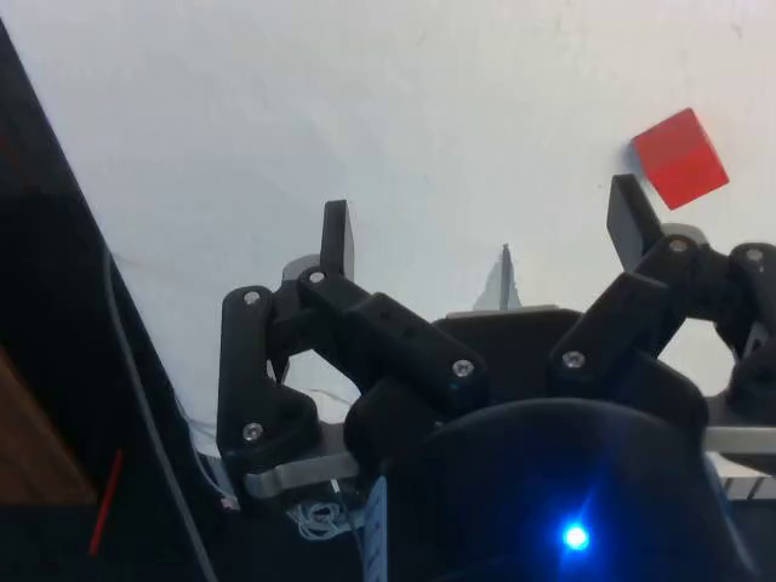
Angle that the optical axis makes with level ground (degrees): 44°
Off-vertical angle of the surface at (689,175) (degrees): 88°
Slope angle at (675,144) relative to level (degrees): 90°
